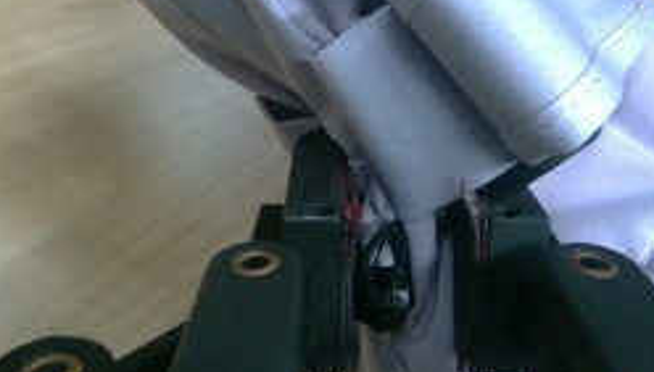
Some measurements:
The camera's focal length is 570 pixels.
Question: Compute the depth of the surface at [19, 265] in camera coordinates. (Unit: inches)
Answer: Approximately 8 in.

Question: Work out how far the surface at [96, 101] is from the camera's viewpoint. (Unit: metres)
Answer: I'd estimate 0.22 m.

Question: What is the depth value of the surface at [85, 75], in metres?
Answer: About 0.23 m from the camera.

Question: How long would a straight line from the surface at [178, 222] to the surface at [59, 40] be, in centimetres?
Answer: Roughly 9 cm.

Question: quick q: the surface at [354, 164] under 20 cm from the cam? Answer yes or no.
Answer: yes

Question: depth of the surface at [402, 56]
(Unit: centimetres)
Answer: I'd say 8 cm.

